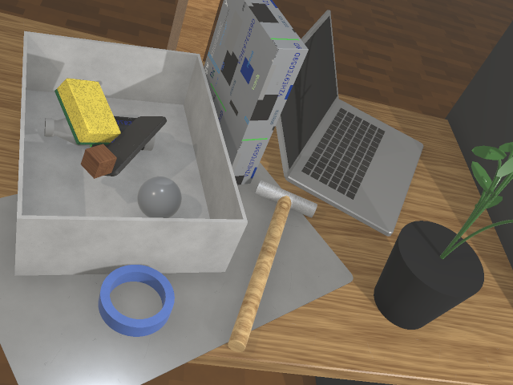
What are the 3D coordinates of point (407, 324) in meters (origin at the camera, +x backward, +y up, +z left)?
(-0.918, -0.208, -0.239)

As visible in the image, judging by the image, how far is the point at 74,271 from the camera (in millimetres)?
807

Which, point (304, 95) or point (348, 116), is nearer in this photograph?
point (304, 95)

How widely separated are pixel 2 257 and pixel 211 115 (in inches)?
15.33

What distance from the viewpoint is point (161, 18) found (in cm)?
313.7

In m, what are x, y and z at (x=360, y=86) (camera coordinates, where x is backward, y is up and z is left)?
(-3.295, 0.602, -0.589)

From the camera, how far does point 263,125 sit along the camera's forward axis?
942 millimetres

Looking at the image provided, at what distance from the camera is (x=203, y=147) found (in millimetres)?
1008

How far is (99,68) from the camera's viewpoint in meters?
1.034

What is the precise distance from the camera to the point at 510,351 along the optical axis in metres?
0.969

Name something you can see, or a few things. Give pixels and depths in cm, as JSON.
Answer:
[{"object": "block", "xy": [98, 160], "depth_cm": 82.7}, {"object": "box", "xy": [251, 77], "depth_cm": 90.2}]

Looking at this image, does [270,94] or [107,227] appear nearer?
[107,227]

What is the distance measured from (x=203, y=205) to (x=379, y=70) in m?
2.760

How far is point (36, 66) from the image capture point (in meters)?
1.002

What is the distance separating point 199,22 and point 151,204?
57.67 inches

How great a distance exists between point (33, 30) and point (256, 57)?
0.538 meters

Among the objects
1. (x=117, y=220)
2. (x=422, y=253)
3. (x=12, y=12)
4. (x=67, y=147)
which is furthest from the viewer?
(x=12, y=12)

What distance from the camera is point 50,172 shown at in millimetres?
921
